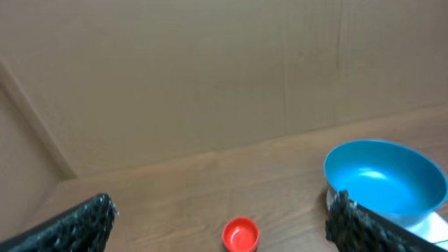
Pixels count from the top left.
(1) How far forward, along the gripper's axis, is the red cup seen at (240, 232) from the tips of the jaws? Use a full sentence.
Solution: Counting only the direction the gripper points, the red cup seen at (240, 232) is ahead of the jaw tips by 8.7 inches.
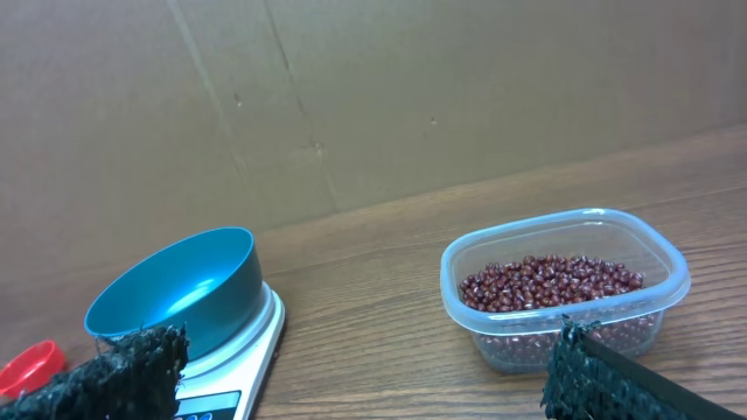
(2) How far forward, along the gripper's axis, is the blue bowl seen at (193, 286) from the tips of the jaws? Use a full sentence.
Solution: Counting only the direction the gripper points, the blue bowl seen at (193, 286) is ahead of the jaw tips by 11.7 inches.
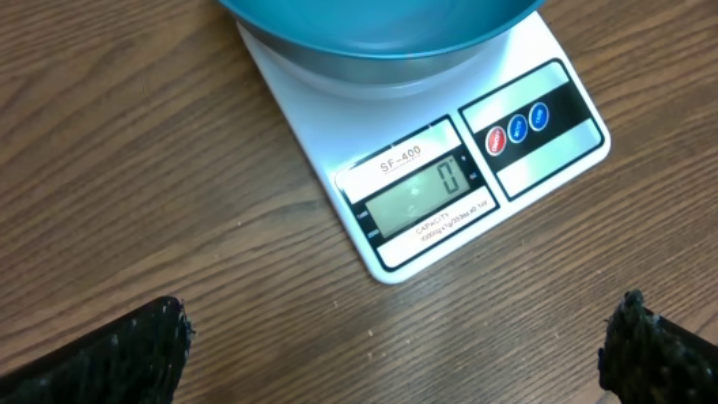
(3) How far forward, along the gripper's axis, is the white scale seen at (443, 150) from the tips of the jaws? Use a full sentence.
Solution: Counting only the direction the gripper points, the white scale seen at (443, 150) is ahead of the jaw tips by 5.4 inches.
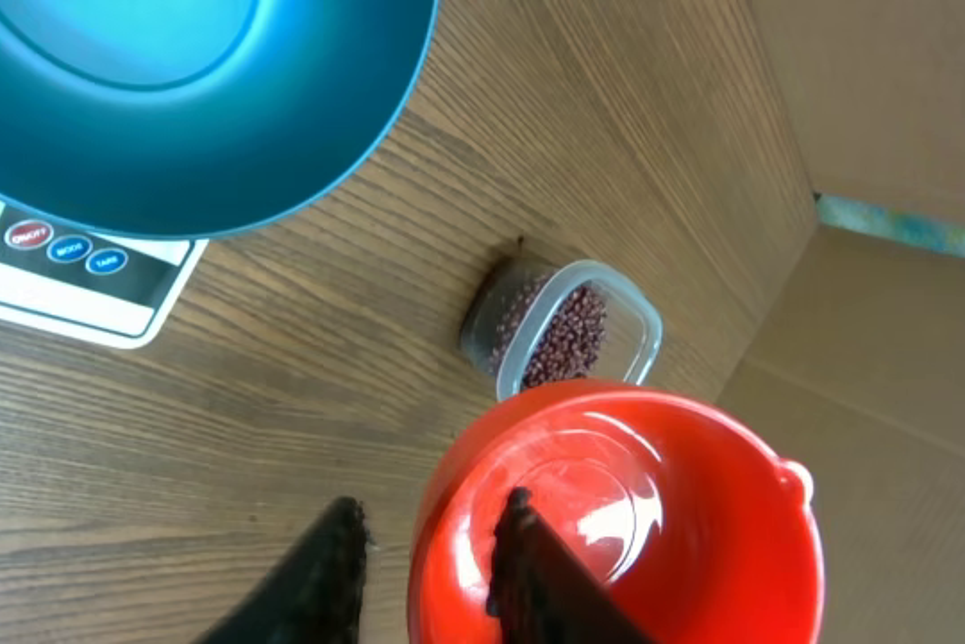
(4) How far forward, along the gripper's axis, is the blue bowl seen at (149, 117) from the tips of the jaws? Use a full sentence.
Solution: Counting only the direction the gripper points, the blue bowl seen at (149, 117) is ahead of the jaw tips by 5.9 inches.
